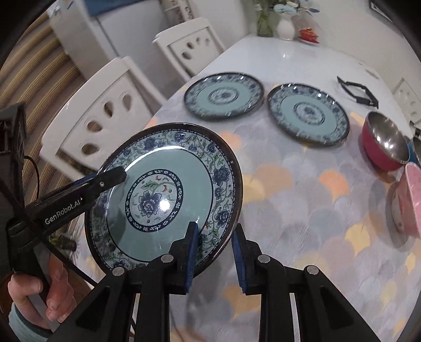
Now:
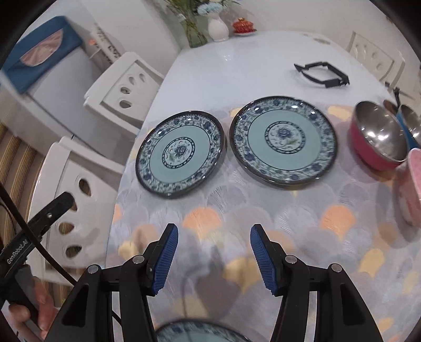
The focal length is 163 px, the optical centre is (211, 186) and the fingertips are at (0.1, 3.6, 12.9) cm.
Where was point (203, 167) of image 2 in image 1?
[240, 109]
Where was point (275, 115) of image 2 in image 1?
[307, 99]
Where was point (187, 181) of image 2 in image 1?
[223, 114]
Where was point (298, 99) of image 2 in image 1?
[328, 95]
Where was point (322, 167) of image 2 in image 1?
[331, 140]
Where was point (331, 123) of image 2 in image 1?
[348, 120]
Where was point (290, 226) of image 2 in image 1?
[294, 168]
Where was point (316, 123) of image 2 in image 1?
[337, 115]
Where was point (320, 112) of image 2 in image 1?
[342, 109]
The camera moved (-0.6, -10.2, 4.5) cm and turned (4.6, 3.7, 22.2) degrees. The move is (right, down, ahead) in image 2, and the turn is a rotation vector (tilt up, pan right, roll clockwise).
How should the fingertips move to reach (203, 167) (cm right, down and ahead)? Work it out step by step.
Match in image 1: (240, 109)
Lens distortion: too large to triangulate
Estimated depth ≈ 24.9 cm
Right of the camera = (x − centre x) × depth / focal length = (203 − 211) × 24.9 / 163 = -1.2 cm
Down from the camera = (y − centre y) × depth / focal length = (167 − 186) × 24.9 / 163 = -2.9 cm
Offset = (right, down, depth) − fingertips = (-1.2, -2.9, 24.9) − (0.1, 3.6, 12.9) = (-1.3, -6.5, 12.0) cm
Between the fingers? no
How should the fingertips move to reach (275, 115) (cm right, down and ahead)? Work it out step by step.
Match in image 1: (307, 99)
Lens distortion: too large to triangulate
Estimated depth ≈ 24.8 cm
Right of the camera ≈ 11.1 cm
Down from the camera ≈ -12.4 cm
Offset = (right, down, depth) − fingertips = (11.1, -12.4, 24.8) − (0.1, 3.6, 12.9) = (11.0, -16.0, 11.9) cm
Between the fingers? no
